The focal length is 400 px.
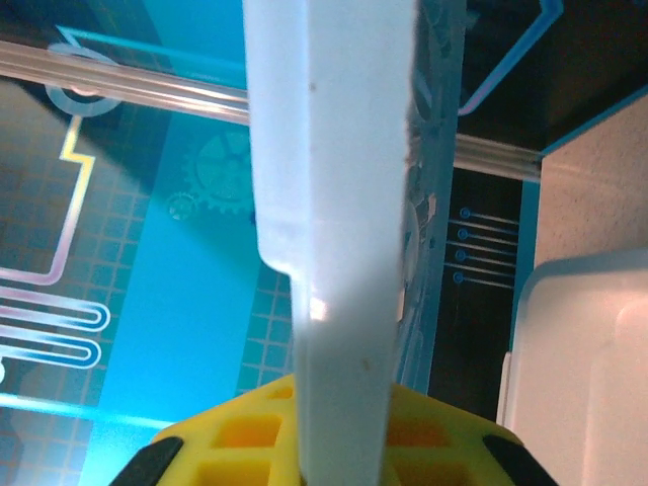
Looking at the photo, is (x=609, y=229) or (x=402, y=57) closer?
(x=402, y=57)

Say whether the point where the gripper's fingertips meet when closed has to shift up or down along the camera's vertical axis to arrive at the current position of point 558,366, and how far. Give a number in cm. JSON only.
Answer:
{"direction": "down", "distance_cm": 5.3}

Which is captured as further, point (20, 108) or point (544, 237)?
point (20, 108)

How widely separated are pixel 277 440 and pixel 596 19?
0.496 m

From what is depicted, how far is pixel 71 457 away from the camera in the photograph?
55.2cm

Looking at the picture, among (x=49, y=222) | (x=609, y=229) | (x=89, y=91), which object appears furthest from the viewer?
(x=89, y=91)

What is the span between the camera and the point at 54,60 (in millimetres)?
625

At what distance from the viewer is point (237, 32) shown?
1.693ft

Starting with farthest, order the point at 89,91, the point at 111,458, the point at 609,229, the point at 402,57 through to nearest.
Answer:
the point at 89,91, the point at 111,458, the point at 609,229, the point at 402,57

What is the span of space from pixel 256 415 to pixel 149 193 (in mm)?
621

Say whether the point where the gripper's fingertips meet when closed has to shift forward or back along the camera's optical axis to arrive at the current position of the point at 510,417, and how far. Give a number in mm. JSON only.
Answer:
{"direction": "forward", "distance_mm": 196}

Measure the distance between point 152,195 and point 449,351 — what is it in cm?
52.7

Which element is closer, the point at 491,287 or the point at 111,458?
the point at 111,458

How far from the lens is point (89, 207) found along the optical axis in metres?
0.609

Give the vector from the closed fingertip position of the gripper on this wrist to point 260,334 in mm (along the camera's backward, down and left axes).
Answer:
(-507, 98, 99)

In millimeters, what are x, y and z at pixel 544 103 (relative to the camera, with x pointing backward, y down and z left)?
(-529, -193, -295)

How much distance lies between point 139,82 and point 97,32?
8.6 cm

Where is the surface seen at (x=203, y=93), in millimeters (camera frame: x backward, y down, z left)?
(-636, -248, 198)

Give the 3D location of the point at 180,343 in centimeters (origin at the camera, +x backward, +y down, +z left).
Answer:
(-58.8, 14.4, 21.5)

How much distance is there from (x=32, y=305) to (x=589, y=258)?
2.256 ft

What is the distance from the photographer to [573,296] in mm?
287

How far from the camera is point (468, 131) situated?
63.6 centimetres

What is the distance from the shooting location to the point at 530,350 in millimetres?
292

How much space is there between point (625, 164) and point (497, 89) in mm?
177

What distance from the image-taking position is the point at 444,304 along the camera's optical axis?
635 mm

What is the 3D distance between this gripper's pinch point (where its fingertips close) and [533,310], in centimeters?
25.4

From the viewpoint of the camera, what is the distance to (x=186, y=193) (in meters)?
0.626
